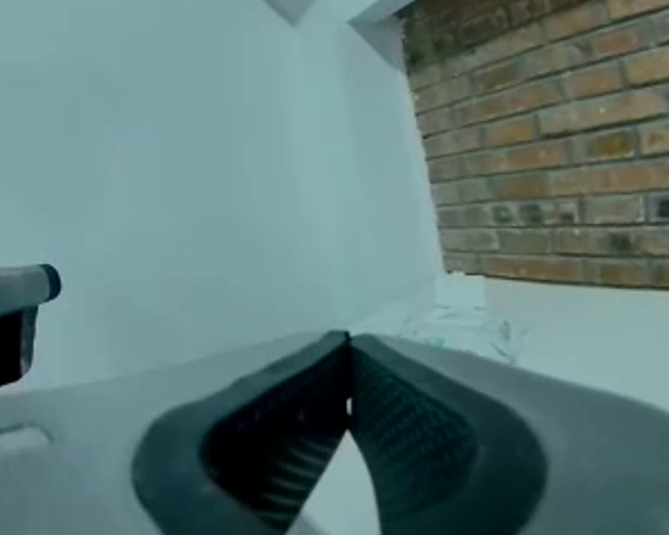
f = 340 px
How far does the camera sit from the spot at (x=468, y=318) (centimeters)? Number only.
Answer: 52.4
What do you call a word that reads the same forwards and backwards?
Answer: A palindrome
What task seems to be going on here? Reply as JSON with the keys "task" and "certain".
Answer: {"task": "unclear; the gripper is closed or nearly closed and faces a pale surface near a wall", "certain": false}
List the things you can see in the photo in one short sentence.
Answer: There is a dark two-fingered gripper, a pale wall, a brick-patterned area, a white surface with a pale crinkled item on it, and part of a grey and black object at the left edge.
Can you tell if pixel (x=423, y=160) is more than 100 cm away from the camera?
Answer: no
I want to know how far pixel (x=379, y=216) is from the camera. Give it in centimeters. Number only.
Answer: 75.9
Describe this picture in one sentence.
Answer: A tilted close-up view past dark, ridged gripper fingers shows a pale bluish wall, a section of brown and orange brickwork, and a white surface with something pale and crinkled on it.
Give the depth of pixel (x=598, y=32) relative to the camera. Give it in centimeters. Number only.
Answer: 39.8
